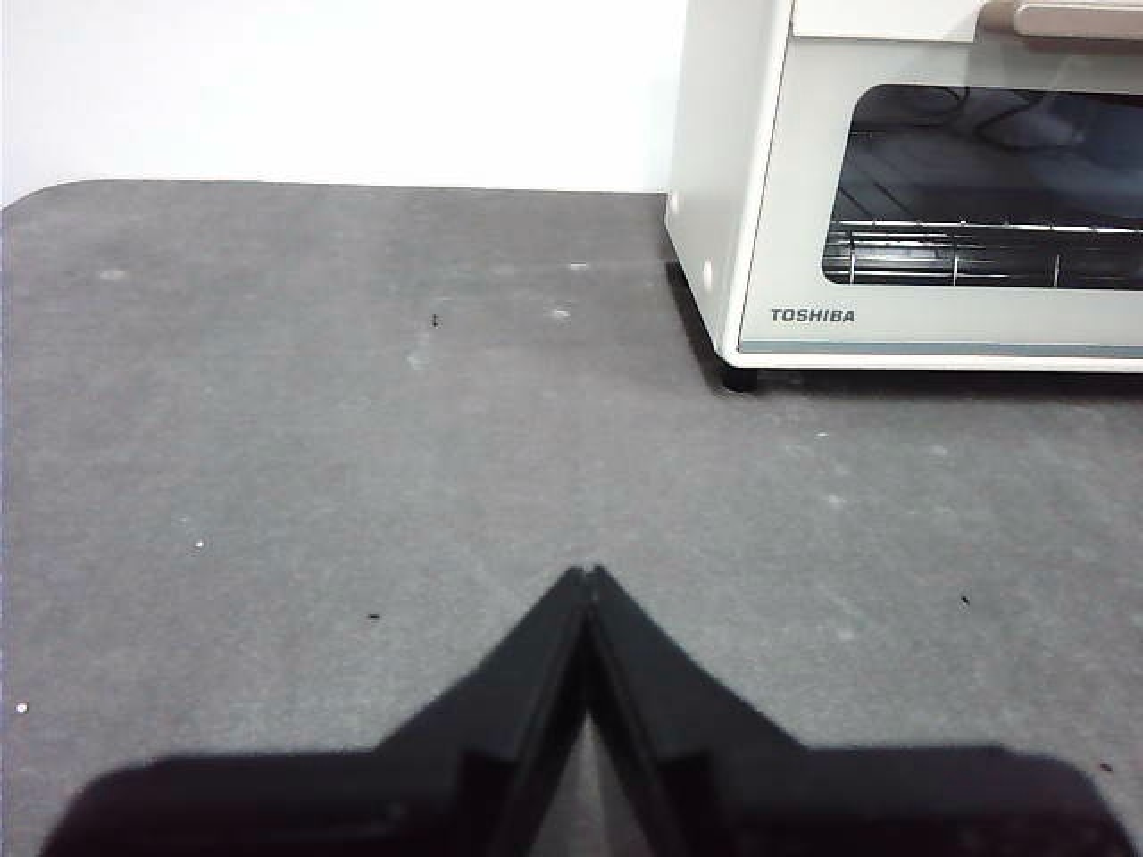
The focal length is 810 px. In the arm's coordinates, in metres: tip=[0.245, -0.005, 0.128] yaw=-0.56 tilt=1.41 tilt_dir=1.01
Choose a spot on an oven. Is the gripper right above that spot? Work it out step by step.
Oven: at (834, 174)
Where the gripper would land: below the image
Error right in the image ≈ 0.105 m
Error up in the image ≈ 0.268 m
Image right, in the arm's axes = (cos(yaw), sin(yaw)) = (cos(-0.56), sin(-0.56)) = (0.847, -0.531)
Image up, in the arm's axes = (-sin(yaw), cos(yaw)) = (0.531, 0.847)
Move = error right × image right + error up × image up = 0.105 × (0.847, -0.531) + 0.268 × (0.531, 0.847) = (0.231, 0.171) m
Target = tip + move = (0.245, -0.005) + (0.231, 0.171) = (0.476, 0.166) m
Length of the move = √(0.231² + 0.171²) = 0.287 m
Lined up (within 0.02 m)? 0.287 ≥ 0.02, so no
